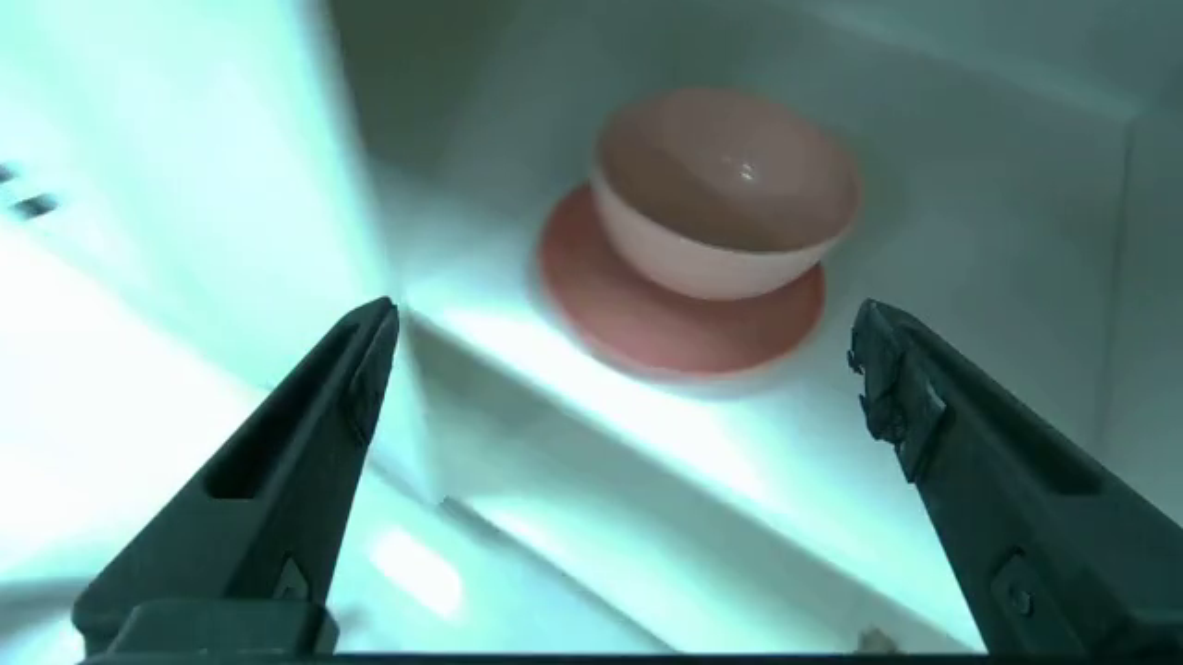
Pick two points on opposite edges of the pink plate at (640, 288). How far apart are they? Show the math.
True size ≈ 15.2 cm
Edges: (539, 254), (798, 343)
Size in the image = √((798 − 539)² + (343 − 254)²) = 274 px
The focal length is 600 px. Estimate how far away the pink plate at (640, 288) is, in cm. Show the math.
Depth = focal length × true size / size in the image = 600 × 15.2 / 274 = 33.3 cm
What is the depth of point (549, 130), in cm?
43.3
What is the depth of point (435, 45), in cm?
49.4
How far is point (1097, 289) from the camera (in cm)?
37.2
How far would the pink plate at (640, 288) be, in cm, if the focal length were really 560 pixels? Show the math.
Depth = focal length × true size / size in the image = 560 × 15.2 / 274 = 31.1 cm
